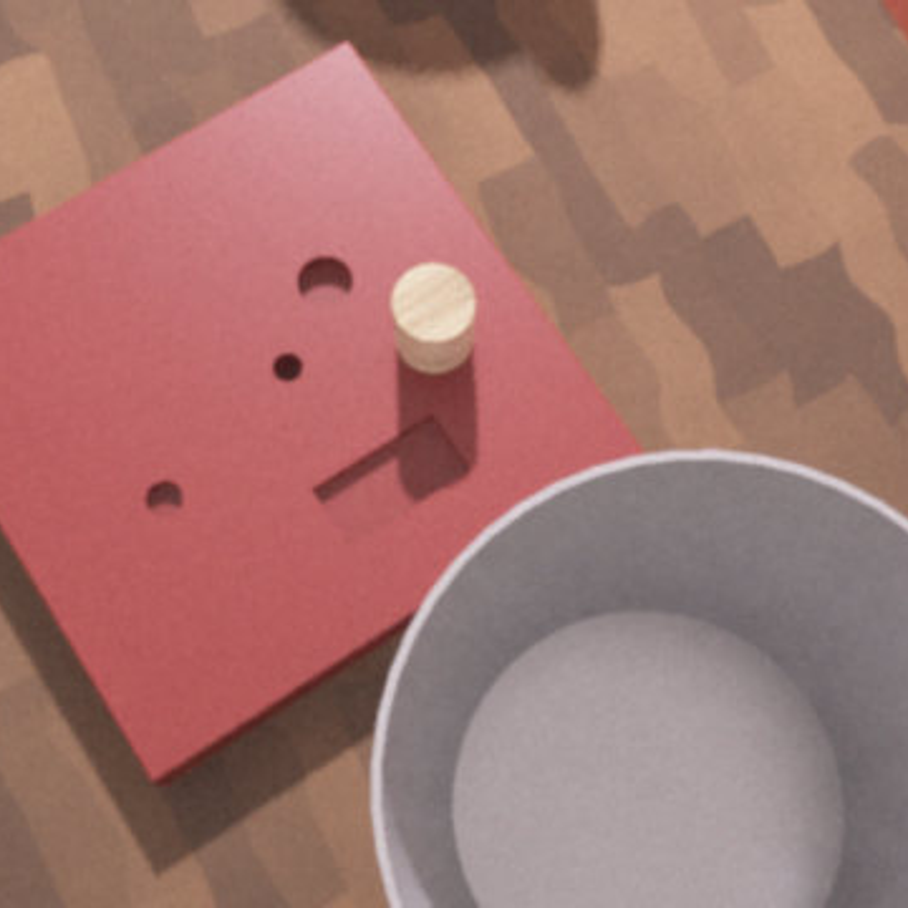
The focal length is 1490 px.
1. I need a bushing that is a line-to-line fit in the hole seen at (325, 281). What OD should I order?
1.3cm
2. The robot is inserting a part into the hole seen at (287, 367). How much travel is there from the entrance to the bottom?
0.8cm
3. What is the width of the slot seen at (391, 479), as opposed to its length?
1.5cm
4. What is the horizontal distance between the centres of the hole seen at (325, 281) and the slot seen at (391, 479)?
4.8cm
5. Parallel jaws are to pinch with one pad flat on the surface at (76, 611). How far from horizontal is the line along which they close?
90 degrees
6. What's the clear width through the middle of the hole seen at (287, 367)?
0.7cm
